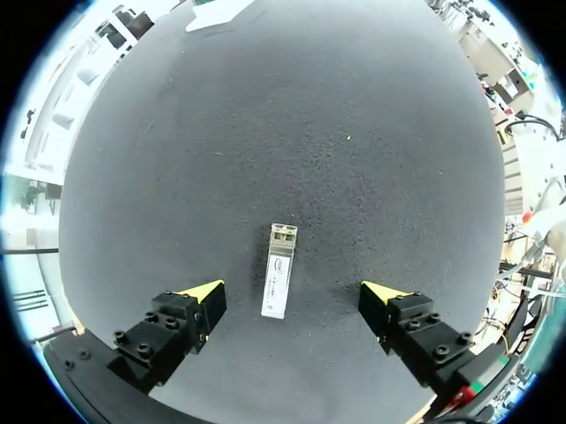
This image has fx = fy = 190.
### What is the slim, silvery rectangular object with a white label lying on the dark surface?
It looks like an optical transceiver module.

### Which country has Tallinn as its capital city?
Estonia

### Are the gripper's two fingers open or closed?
Open

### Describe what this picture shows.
A wide-angle view looks down at a black gripper with yellow-tipped fingers over a dark grey surface, where a small metallic module with a white label lies, with a cluttered room around the edges.

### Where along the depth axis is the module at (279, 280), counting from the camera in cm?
Somewhere near 10.2cm.

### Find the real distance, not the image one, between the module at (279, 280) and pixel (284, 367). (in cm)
Approximately 7.5cm.

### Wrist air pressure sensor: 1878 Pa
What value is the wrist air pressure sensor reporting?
The wrist air pressure sensor reports 1878 Pa.

